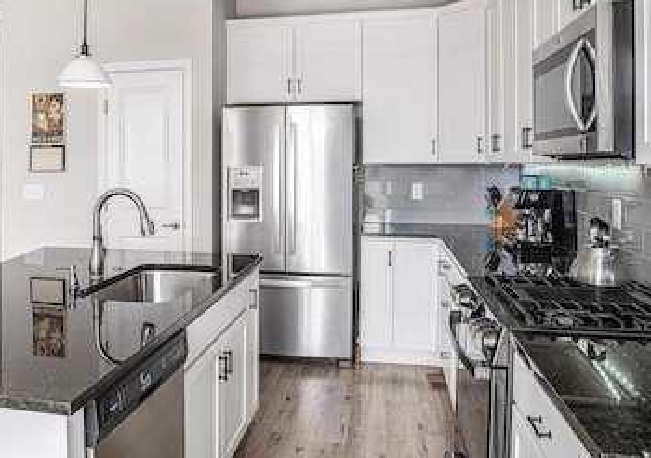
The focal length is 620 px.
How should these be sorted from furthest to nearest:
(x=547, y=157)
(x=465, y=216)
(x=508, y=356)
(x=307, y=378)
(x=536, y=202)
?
(x=465, y=216) → (x=307, y=378) → (x=536, y=202) → (x=547, y=157) → (x=508, y=356)

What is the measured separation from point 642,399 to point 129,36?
379 centimetres

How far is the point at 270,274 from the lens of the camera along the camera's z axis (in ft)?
13.6

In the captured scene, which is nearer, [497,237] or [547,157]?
[547,157]

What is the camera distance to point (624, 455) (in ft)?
3.49

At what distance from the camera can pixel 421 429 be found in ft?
10.6

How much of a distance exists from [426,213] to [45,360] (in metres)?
3.60

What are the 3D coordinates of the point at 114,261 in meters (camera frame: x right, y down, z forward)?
(-0.94, 0.15, 2.68)

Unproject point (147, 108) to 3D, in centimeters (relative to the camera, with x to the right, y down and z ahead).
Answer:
(-122, -82, 412)

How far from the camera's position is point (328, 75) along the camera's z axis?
14.1ft

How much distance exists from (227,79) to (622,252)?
2.82m

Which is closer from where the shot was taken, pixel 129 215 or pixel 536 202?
pixel 536 202

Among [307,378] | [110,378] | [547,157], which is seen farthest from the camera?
[307,378]

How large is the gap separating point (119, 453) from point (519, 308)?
121 cm

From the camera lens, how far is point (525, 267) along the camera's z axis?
2748 millimetres

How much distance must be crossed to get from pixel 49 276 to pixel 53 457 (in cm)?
122

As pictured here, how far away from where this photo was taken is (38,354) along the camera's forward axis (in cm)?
140

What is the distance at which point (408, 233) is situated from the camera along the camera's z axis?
4.25 m

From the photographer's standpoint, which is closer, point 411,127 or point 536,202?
point 536,202

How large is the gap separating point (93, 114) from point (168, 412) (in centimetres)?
310

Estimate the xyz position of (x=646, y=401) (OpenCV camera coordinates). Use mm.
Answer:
(590, 318, 1293)

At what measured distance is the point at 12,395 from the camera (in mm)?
1164

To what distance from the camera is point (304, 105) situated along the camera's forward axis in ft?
13.2
